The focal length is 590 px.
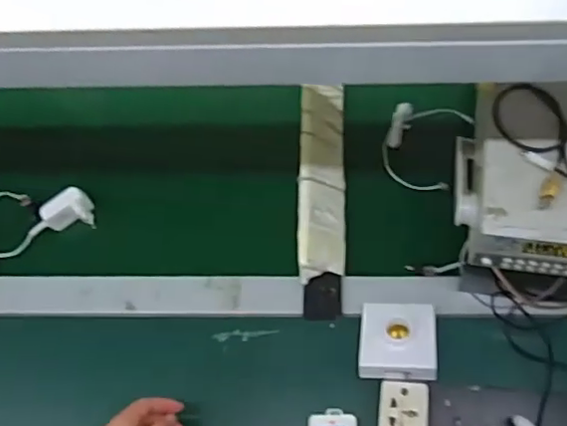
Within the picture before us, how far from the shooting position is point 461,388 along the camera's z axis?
2.169 feet

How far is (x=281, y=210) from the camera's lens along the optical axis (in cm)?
87.7

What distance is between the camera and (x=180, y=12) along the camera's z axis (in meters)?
0.742

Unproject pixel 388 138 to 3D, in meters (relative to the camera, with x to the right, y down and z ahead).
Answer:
(0.154, -0.108, 0.842)

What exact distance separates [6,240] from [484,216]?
25.98 inches

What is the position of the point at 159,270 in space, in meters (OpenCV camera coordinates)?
(-0.172, 0.081, 0.885)

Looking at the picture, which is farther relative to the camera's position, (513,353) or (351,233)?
(351,233)

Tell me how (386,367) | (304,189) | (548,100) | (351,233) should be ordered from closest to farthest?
1. (548,100)
2. (386,367)
3. (304,189)
4. (351,233)

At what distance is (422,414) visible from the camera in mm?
635

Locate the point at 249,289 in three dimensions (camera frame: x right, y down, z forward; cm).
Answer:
(-4.0, 9.8, 77.9)

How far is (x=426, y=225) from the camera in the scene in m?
0.818

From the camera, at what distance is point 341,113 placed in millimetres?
849

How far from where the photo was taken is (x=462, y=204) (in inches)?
23.32

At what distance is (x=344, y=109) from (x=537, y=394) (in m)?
0.465

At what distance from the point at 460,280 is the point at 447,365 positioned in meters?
0.110

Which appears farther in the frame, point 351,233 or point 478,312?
point 351,233

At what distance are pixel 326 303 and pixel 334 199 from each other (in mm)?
138

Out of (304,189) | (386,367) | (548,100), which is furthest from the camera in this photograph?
(304,189)

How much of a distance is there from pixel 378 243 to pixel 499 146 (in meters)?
0.300

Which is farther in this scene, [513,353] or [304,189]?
[304,189]

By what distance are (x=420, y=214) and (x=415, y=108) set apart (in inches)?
6.33

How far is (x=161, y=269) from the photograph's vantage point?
2.906 feet

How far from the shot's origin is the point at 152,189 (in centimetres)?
88.2
